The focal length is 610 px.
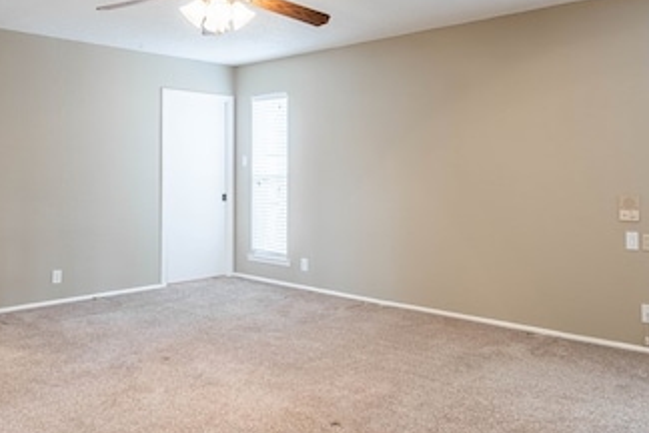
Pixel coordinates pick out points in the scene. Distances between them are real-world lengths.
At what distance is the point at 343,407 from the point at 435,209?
2521mm

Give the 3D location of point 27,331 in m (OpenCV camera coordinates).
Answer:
(-2.33, 0.90, 4.85)

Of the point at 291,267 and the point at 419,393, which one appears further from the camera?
the point at 291,267

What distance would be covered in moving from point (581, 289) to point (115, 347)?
3456 millimetres

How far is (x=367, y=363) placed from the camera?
4064 mm

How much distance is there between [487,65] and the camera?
4.97 metres

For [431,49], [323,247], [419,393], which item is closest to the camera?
[419,393]

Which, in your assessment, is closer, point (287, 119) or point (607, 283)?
point (607, 283)

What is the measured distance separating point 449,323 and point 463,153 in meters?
1.45

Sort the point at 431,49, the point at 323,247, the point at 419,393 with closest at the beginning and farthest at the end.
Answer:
the point at 419,393 → the point at 431,49 → the point at 323,247

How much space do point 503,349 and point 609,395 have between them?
954 mm

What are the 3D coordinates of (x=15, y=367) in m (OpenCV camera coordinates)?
(-1.99, 0.97, 3.98)

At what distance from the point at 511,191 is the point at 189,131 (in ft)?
12.1

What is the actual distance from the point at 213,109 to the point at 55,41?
6.15 ft

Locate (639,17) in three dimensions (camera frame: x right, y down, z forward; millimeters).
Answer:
(2203, -1393, 4158)

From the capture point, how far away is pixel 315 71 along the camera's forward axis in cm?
636

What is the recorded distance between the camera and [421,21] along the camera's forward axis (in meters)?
5.08

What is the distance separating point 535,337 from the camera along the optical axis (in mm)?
4645

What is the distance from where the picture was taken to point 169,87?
6.59m

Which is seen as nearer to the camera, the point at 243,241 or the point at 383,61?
the point at 383,61

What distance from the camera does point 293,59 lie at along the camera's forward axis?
6.57 metres

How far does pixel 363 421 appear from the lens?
3128mm

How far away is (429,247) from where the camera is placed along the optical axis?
546cm
